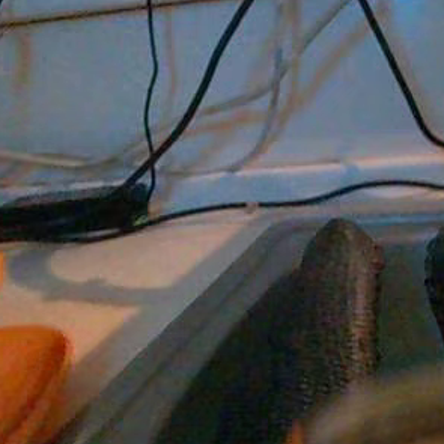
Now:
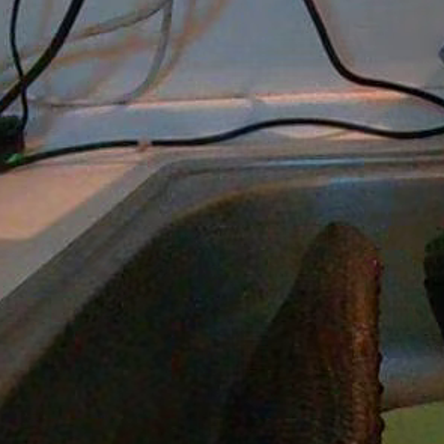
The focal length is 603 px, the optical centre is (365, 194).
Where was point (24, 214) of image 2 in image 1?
[159, 268]
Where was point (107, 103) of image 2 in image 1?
[220, 170]
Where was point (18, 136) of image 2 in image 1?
[146, 200]
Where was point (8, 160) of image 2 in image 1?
[137, 221]
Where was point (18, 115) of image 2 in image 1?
[148, 182]
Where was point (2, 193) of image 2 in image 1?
[137, 250]
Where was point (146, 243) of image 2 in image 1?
[265, 291]
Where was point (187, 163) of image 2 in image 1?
[292, 222]
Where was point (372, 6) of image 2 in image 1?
out of view
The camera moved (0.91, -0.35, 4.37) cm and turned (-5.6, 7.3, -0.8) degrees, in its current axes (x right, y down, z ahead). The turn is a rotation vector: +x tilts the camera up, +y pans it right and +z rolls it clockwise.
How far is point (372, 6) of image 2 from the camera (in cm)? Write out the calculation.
Match in image 1: out of view, so can't triangulate
Depth ≈ 47.4 cm
